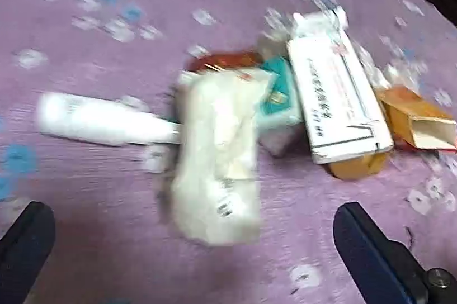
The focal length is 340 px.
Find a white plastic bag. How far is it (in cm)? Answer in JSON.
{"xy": [213, 185], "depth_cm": 17.5}
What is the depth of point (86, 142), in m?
0.235
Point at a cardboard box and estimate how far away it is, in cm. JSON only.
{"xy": [422, 124], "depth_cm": 22.3}
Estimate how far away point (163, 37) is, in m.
0.345
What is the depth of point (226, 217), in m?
0.172
